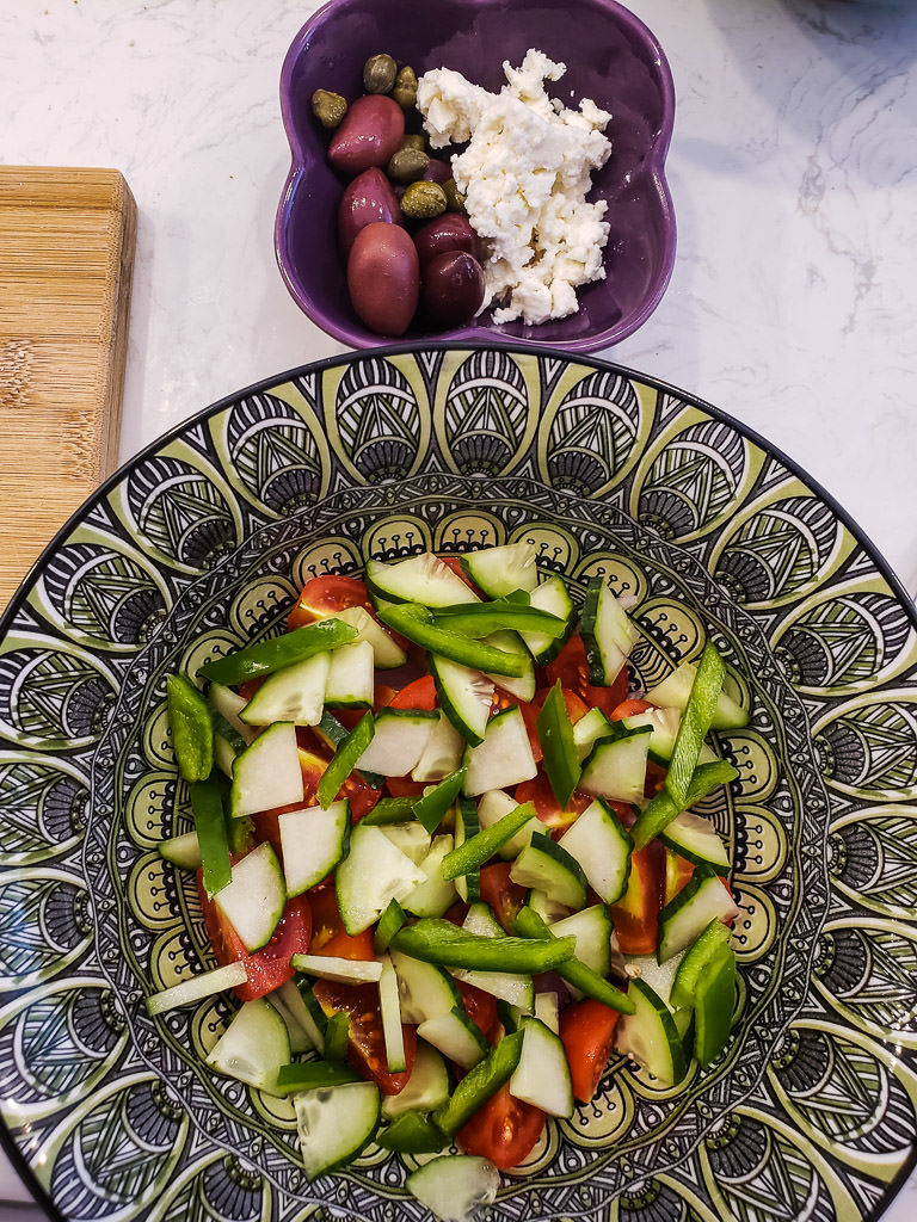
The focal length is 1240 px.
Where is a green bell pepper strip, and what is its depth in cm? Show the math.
Position in the image: (480, 950)
Edge pixels: (393, 937), (571, 957)
Span in the image = sqrt((571 - 393)^2 + (957 - 937)^2) = 179 px
Real span ≈ 3.9 cm
Distance = focal length * real span / span in the image = 1240 * 3.9 / 179 = 27.0 cm
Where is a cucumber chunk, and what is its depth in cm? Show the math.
Position in the image: (652, 1035)
Edge pixels: (631, 980), (672, 1085)
Span in the image = sqrt((672 - 631)^2 + (1085 - 980)^2) = 113 px
Real span ≈ 2.5 cm
Distance = focal length * real span / span in the image = 1240 * 2.5 / 113 = 27.4 cm
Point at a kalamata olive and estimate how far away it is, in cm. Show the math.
Position in the image: (385, 277)
Edge pixels: (379, 221), (388, 334)
Span in the image = sqrt((388 - 379)^2 + (334 - 221)^2) = 113 px
Real span ≈ 2.8 cm
Distance = focal length * real span / span in the image = 1240 * 2.8 / 113 = 30.7 cm
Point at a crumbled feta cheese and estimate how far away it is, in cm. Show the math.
Position in the image: (524, 184)
Edge pixels: (503, 66), (564, 315)
Span in the image = sqrt((564 - 503)^2 + (315 - 66)^2) = 256 px
Real span ≈ 6.7 cm
Distance = focal length * real span / span in the image = 1240 * 6.7 / 256 = 32.5 cm
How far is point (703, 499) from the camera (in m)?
0.287
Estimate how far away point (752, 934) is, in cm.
29.1
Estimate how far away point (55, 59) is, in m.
0.360
